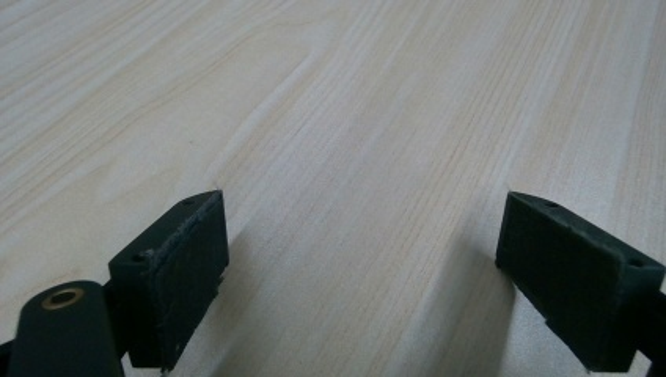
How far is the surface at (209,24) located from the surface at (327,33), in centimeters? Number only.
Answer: 5.4
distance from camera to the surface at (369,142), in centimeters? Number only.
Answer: 12.4
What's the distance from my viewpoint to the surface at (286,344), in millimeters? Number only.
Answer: 93
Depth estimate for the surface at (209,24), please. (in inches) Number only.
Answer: 6.0
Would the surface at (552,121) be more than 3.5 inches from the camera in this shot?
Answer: yes
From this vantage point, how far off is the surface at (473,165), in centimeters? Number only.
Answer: 11.9
